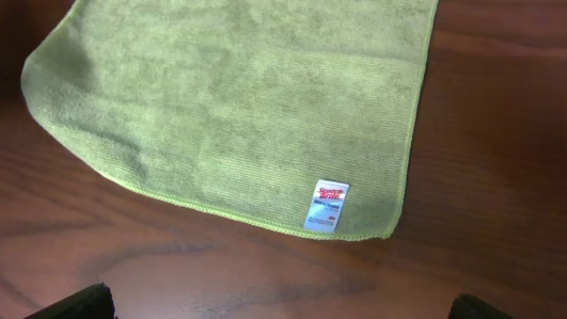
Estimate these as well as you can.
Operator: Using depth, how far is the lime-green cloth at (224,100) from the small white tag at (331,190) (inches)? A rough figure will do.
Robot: about 4 inches
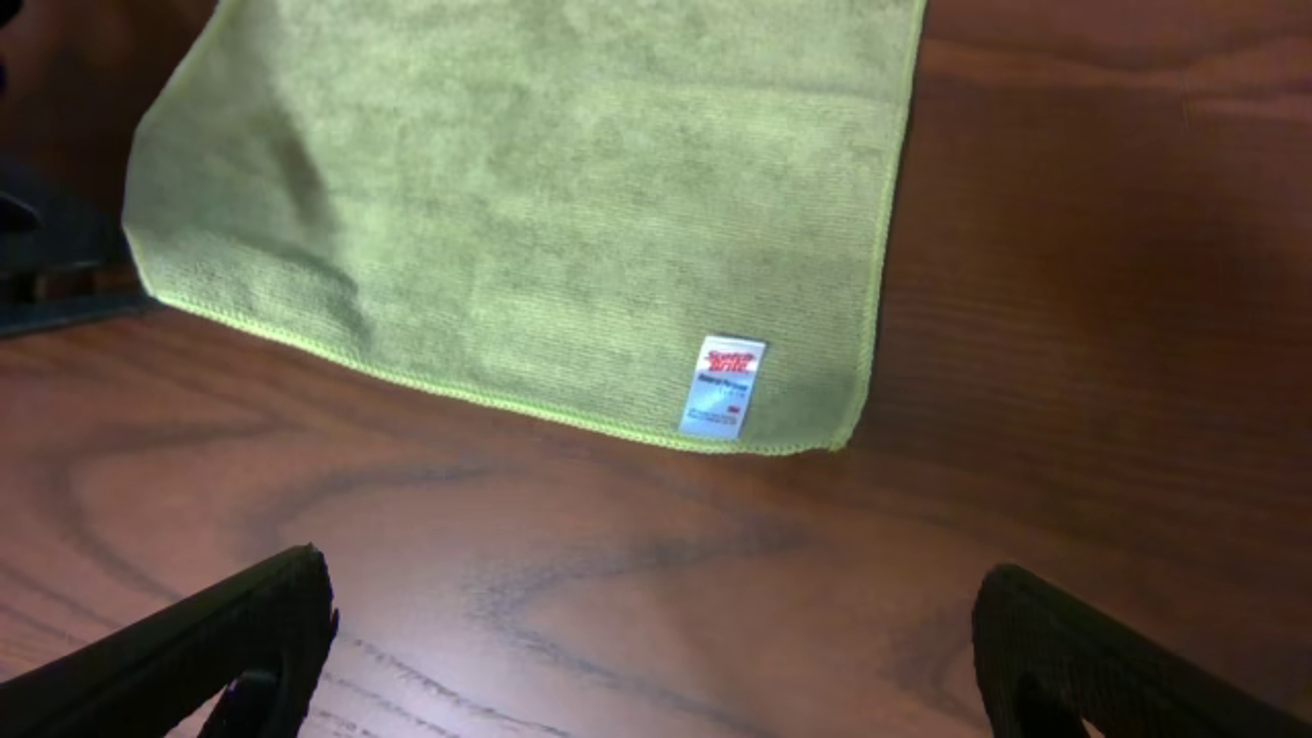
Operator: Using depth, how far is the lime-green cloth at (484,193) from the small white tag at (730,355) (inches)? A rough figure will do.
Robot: about 5 inches
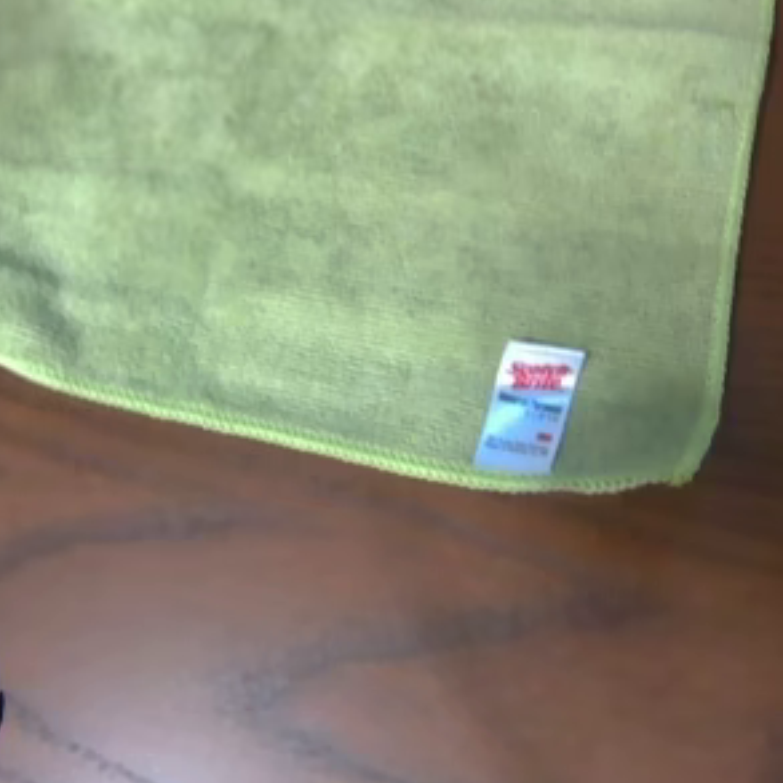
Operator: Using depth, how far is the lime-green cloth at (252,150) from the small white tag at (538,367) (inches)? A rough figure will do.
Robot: about 4 inches
